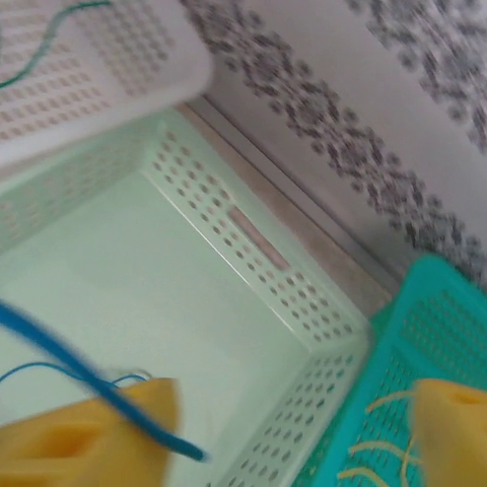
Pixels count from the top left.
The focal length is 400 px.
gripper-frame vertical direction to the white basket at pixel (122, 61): Up.
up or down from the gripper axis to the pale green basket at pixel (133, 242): Down.
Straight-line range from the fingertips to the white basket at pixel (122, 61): 0.35m.
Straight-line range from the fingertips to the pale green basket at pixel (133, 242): 0.28m.
